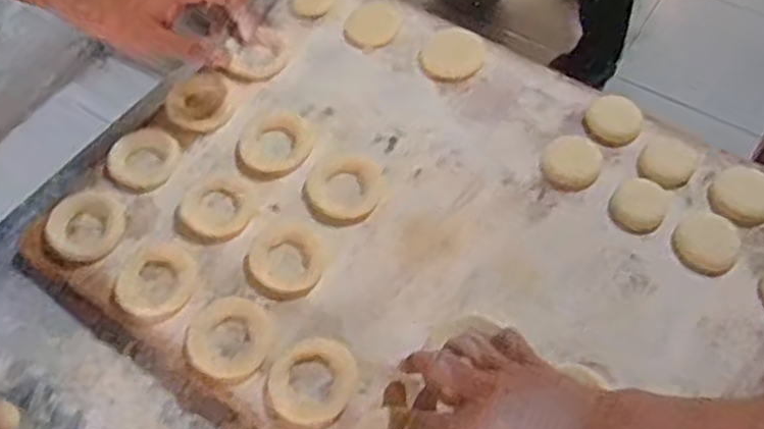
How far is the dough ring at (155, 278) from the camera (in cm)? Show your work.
Edges: (113, 282), (197, 282)
Physical size ≈ 6.8 cm
Size in pixels = 197 - 113 = 84 px
Focal length ≈ 760 px
Distance from the camera = focal length · physical size / size in pixels = 760 · 6.8 / 84 = 61.5 cm
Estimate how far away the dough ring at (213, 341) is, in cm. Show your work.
Edges: (184, 340), (271, 340)
Physical size ≈ 6.8 cm
Size in pixels = 271 - 184 = 87 px
Distance from the camera = focal length · physical size / size in pixels = 760 · 6.8 / 87 = 59.4 cm
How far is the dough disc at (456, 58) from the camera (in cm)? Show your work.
Edges: (418, 55), (486, 55)
Physical size ≈ 6.6 cm
Size in pixels = 486 - 418 = 68 px
Distance from the camera = focal length · physical size / size in pixels = 760 · 6.6 / 68 = 73.8 cm
